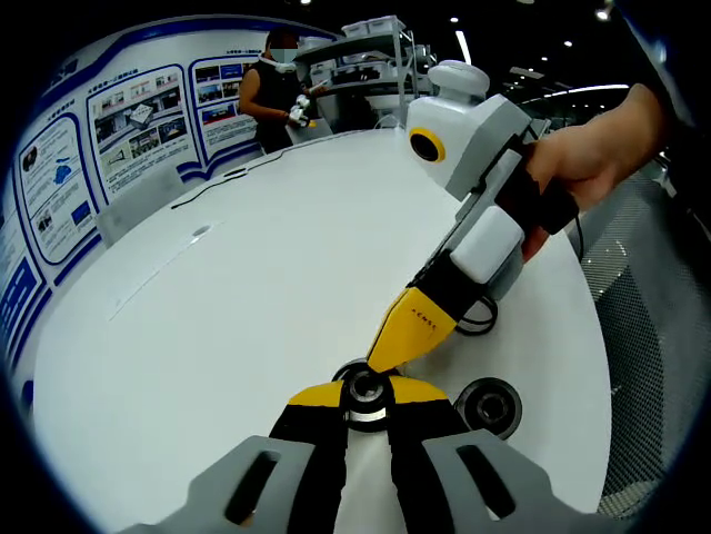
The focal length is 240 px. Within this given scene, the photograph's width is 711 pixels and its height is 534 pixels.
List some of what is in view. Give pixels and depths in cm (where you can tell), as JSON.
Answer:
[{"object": "black rubber ring", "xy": [346, 373]}, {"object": "small metal wheel", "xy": [369, 401], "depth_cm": 11.4}, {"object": "person", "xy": [279, 95], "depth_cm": 106.3}]

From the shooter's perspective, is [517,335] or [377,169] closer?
[517,335]

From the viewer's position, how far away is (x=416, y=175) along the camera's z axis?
1.532ft

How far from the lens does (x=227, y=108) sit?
5.266 feet

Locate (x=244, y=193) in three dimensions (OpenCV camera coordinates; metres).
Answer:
(-0.294, -0.201, 0.516)

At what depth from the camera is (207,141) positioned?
62.69 inches

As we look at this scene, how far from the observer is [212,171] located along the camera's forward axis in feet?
5.887

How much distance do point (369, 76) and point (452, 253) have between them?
2.537 metres

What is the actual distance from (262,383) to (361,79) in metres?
2.577

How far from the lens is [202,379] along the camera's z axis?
0.471 feet

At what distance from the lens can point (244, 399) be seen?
0.437 ft

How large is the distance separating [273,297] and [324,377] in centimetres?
10.1

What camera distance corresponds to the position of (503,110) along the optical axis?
0.093 metres

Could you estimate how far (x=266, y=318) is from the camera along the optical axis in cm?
19.2

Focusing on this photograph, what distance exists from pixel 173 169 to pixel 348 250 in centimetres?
99.0

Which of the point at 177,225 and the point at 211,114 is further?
the point at 211,114

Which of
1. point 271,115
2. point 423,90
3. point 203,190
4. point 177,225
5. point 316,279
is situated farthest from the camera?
point 423,90

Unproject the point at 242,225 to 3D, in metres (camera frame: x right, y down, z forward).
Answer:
(-0.202, -0.081, 0.357)
